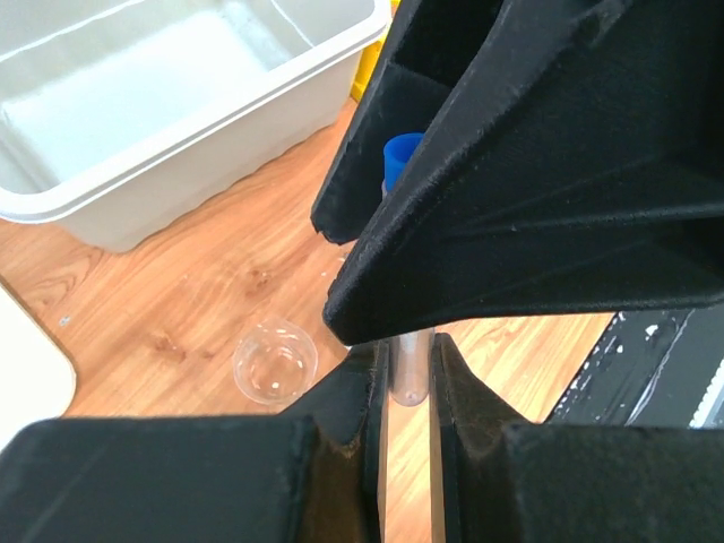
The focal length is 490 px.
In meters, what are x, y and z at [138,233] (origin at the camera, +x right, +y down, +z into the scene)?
(-0.173, -0.029, 0.399)

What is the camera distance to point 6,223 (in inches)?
16.53

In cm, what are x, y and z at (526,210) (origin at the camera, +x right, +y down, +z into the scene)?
(2.8, -1.0, 8.0)

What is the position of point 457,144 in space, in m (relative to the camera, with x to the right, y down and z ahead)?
(0.014, -0.018, 0.068)

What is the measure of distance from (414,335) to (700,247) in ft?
0.216

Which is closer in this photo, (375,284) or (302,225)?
(375,284)

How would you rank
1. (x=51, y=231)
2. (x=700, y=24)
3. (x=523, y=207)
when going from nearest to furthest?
(x=700, y=24)
(x=523, y=207)
(x=51, y=231)

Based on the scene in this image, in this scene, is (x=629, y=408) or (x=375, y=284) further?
(x=629, y=408)

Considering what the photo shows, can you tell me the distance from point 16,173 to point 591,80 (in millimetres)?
389

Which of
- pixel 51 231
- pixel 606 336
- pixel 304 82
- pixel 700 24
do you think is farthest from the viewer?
pixel 606 336

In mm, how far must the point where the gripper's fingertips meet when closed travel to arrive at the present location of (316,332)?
282

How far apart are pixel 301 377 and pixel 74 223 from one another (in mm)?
194

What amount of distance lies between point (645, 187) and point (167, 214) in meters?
0.385

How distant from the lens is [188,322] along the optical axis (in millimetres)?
414

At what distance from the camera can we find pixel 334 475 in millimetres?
45

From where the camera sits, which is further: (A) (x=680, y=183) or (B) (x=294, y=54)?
(B) (x=294, y=54)

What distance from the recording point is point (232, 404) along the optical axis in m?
0.399

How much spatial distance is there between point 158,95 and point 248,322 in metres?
0.228

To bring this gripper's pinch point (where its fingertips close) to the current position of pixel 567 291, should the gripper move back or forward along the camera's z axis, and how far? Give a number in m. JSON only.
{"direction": "back", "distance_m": 0.057}

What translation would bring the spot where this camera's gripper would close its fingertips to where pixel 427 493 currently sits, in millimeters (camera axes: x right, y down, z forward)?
(38, 163, 247)

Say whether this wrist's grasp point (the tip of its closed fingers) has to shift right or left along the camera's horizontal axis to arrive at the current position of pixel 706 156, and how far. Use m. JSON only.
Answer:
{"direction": "right", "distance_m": 0.040}

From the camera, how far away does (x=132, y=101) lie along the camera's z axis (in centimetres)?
46.2

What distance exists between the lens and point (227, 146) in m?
0.366

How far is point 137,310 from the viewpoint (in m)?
0.412

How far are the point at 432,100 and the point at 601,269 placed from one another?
4.9cm

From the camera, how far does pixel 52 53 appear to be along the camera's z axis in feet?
1.430

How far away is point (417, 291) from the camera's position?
0.093 metres
